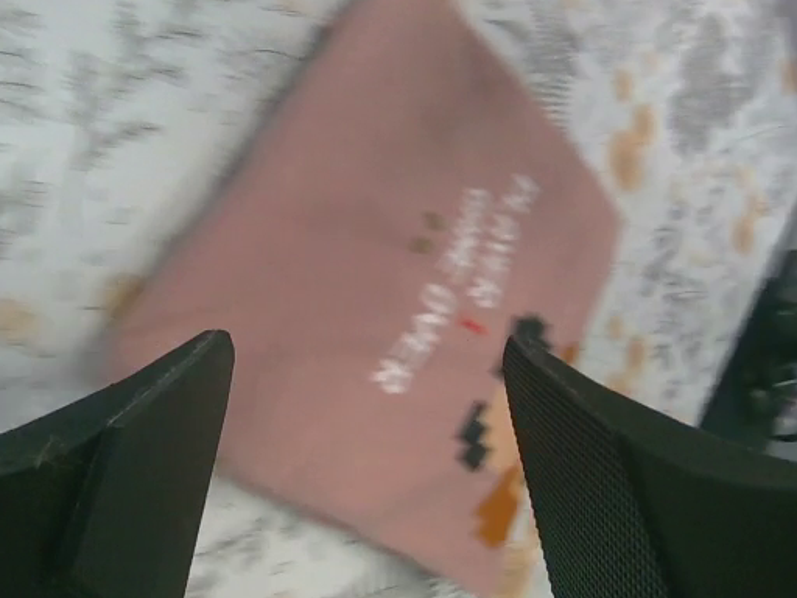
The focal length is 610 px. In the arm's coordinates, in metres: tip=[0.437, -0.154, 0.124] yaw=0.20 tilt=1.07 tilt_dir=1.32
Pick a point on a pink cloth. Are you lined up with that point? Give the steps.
Pink cloth: pixel (408, 211)
Going straight down, the gripper lands at: (188, 326)
Offset right in the image ≈ 0.094 m
Offset up in the image ≈ 0.050 m
Image right, in the arm's axes = (cos(yaw), sin(yaw)) = (cos(0.20), sin(0.20)) = (0.980, 0.199)
Image up, in the arm's axes = (-sin(yaw), cos(yaw)) = (-0.199, 0.980)
Move = offset right × image right + offset up × image up = 0.094 × (0.980, 0.199) + 0.050 × (-0.199, 0.980) = (0.082, 0.068) m
Goal = tip + move = (0.437, -0.154) + (0.082, 0.068) = (0.519, -0.086) m
Length of the move = √(0.082² + 0.068²) = 0.107 m
Lined up (within 0.02 m)? 0.107 ≥ 0.02, so no
